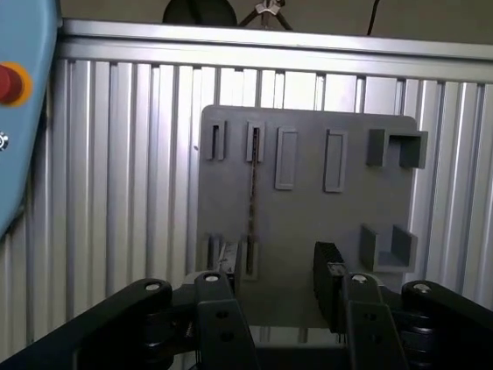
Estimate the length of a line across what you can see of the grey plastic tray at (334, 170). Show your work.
Actual span ≈ 21.4 cm
Edge pixels: (304, 326), (314, 112)
Span in pixels = √((314 − 304)² + (326 − 112)²) = 214 px
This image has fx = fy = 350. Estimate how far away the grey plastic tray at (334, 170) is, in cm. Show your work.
Distance from the camera = focal length × actual span ÷ span in pixels = 350 × 21.4 ÷ 214 = 35.0 cm
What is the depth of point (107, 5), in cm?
106.8
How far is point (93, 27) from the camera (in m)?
0.323
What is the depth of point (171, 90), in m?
0.330
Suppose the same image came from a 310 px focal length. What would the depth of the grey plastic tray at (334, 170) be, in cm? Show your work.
Distance from the camera = focal length × actual span ÷ span in pixels = 310 × 21.4 ÷ 214 = 31.0 cm
